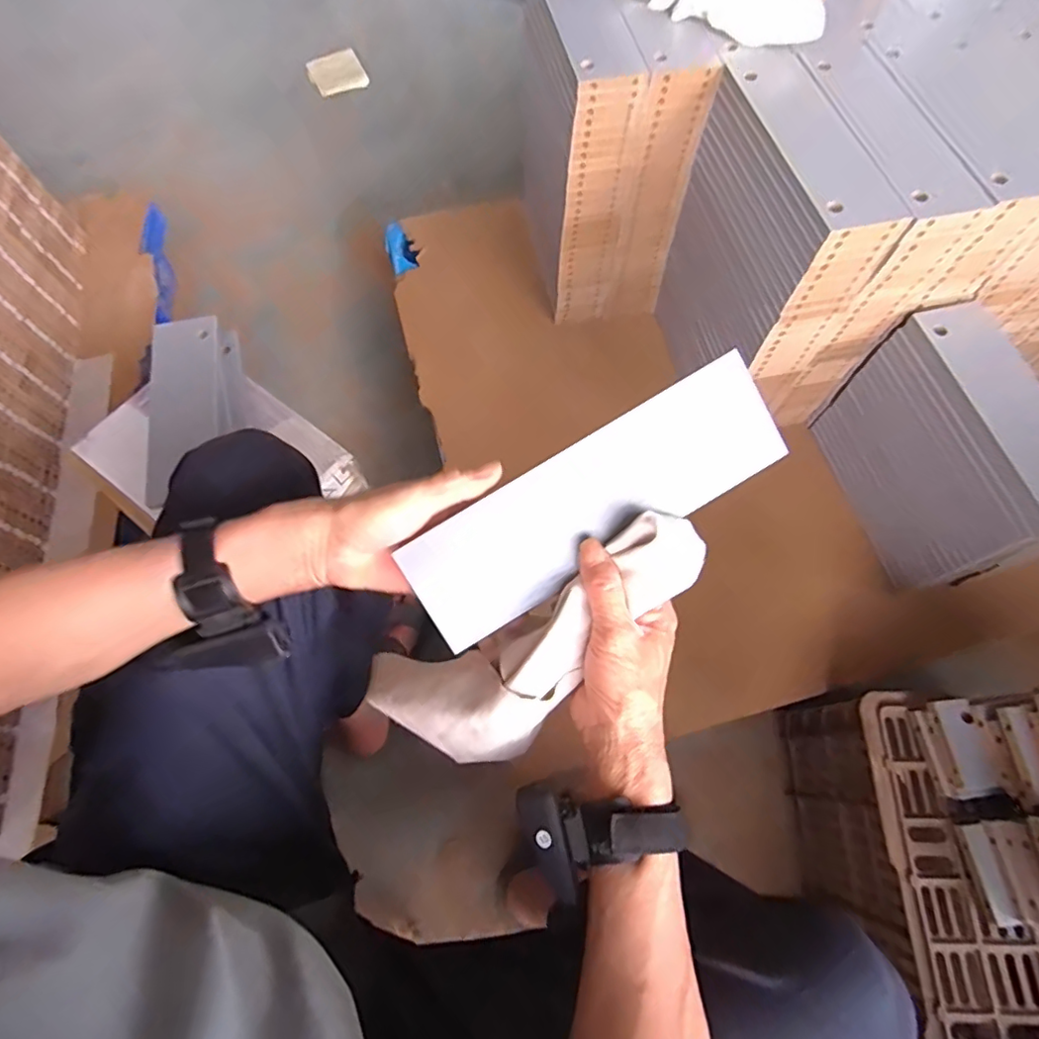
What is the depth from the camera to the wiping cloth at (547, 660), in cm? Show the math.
Edge pixels: (391, 721), (706, 550)
Actual size parallel to the image plane ~ 25.3 cm
Size in the image = sqrt((706 - 391)**2 + (721 - 550)**2) = 358 px
Focal length ~ 570 px
Depth = focal length * actual size / size in the image = 570 * 25.3 / 358 = 40.3 cm
